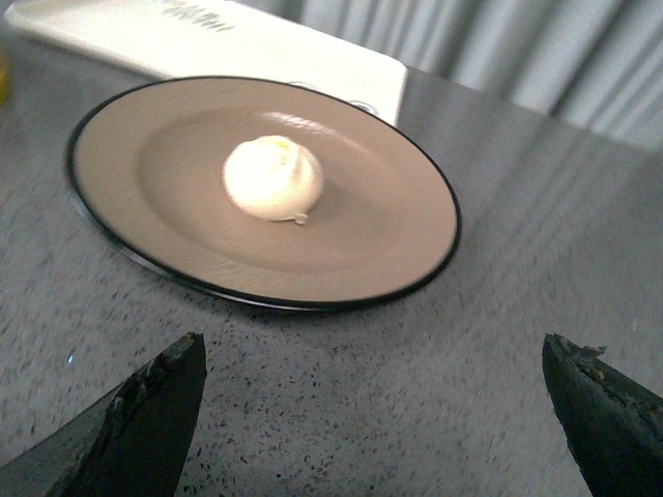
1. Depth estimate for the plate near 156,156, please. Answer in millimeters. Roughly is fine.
241
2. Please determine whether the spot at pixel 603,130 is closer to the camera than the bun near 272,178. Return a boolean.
false
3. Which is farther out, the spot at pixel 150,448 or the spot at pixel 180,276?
spot at pixel 180,276
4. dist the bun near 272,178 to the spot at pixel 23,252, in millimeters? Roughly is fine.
134
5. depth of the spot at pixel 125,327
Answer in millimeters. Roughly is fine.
195
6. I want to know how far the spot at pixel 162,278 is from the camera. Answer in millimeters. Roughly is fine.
221
